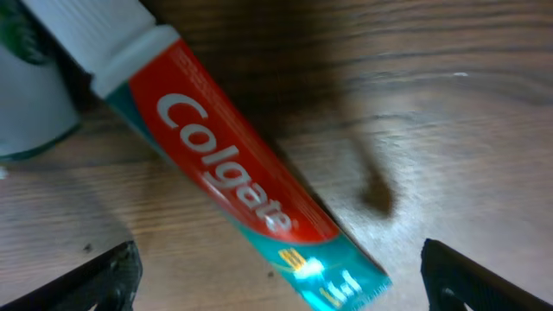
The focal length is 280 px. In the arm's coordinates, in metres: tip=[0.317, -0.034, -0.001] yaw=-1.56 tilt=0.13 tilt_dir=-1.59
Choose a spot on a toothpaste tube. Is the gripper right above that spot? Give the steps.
Toothpaste tube: at (154, 83)
Where the gripper would land: (273, 257)
Offset right in the picture ≈ -0.027 m
Offset up in the picture ≈ 0.060 m
Picture right, in the arm's axes = (cos(yaw), sin(yaw)) = (cos(-1.56), sin(-1.56)) = (0.011, -1.000)
Picture up, in the arm's axes = (-sin(yaw), cos(yaw)) = (1.000, 0.011)
Move = offset right × picture right + offset up × picture up = -0.027 × (0.011, -1.000) + 0.060 × (1.000, 0.011) = (0.060, 0.028) m
New position = tip + move = (0.317, -0.034) + (0.060, 0.028) = (0.377, -0.006) m
Length of the move = √(0.060² + 0.028²) = 0.066 m
Lined up (within 0.02 m)? 0.066 ≥ 0.02, so no
